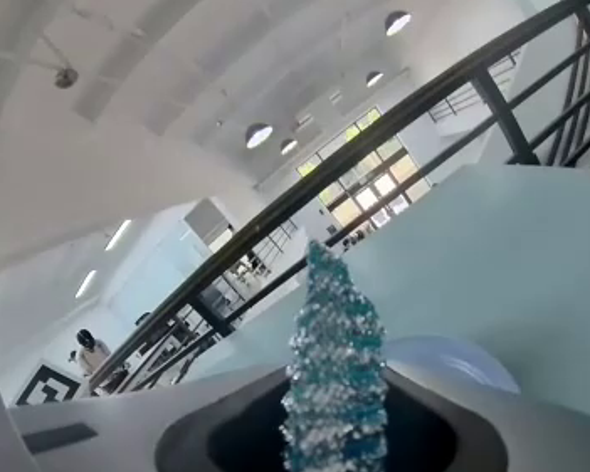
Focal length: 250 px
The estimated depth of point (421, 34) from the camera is 4.02 m.
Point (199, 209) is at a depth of 5.71 m.
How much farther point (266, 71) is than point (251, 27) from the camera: 1.06 m.
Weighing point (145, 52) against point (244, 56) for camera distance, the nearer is point (145, 52).
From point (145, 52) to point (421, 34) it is 5.06 m.
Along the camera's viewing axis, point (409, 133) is 6.14 m out.
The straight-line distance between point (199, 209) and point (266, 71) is 3.25 m.
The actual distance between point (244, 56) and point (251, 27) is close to 0.52 m.
